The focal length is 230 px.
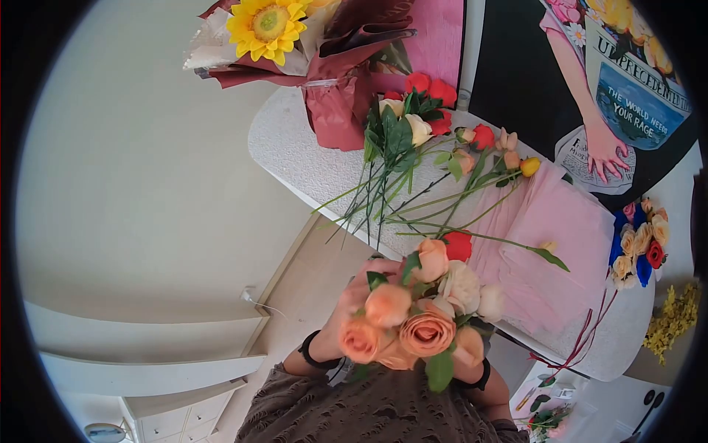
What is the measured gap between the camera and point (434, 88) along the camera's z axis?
373 mm

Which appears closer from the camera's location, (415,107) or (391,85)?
(415,107)

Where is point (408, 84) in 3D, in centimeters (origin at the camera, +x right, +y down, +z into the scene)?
(9.3, -28.7, 39.2)

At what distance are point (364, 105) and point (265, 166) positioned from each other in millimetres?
295

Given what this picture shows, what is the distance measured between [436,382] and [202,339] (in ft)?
4.707

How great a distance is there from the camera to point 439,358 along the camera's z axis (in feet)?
0.513

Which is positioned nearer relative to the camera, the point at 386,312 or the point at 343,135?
the point at 386,312

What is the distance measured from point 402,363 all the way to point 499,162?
406 millimetres

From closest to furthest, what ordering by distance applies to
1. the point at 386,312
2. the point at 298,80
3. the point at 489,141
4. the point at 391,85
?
the point at 386,312
the point at 298,80
the point at 489,141
the point at 391,85

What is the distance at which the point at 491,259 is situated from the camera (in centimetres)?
34.7

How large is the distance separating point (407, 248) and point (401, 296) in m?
0.267

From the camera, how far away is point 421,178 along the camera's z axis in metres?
0.422

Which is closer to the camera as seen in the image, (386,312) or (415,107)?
(386,312)

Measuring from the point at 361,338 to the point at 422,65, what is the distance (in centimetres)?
48.9

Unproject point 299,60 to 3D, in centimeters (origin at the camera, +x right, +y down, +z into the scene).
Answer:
(-8.1, -21.3, 22.8)

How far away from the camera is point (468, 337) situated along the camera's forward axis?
0.144 metres

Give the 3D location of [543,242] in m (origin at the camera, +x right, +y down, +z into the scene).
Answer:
(0.313, 0.029, 0.299)

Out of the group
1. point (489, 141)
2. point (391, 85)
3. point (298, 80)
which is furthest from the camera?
point (391, 85)

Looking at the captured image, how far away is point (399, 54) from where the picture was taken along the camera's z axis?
368mm

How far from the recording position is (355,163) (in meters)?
0.464

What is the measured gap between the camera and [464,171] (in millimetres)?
371

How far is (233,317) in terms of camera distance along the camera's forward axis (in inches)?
44.41

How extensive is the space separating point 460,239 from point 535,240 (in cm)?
14.4
